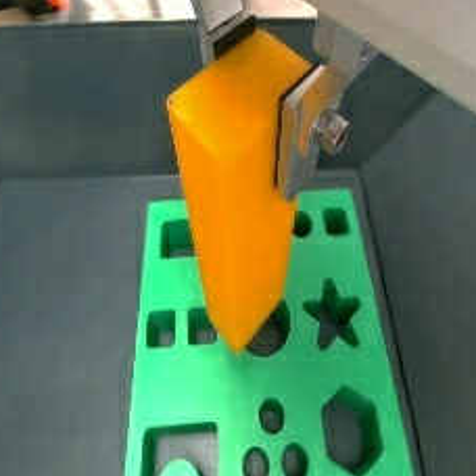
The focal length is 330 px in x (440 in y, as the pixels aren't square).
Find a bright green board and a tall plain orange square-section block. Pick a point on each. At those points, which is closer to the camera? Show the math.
Bright green board: pixel (324, 403), depth ~ 27.9 cm
Tall plain orange square-section block: pixel (224, 120), depth ~ 12.2 cm
Comparison: 12.2 < 27.9
Closer: tall plain orange square-section block
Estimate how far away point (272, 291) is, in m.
0.239
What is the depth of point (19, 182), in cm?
43.7
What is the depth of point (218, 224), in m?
0.149
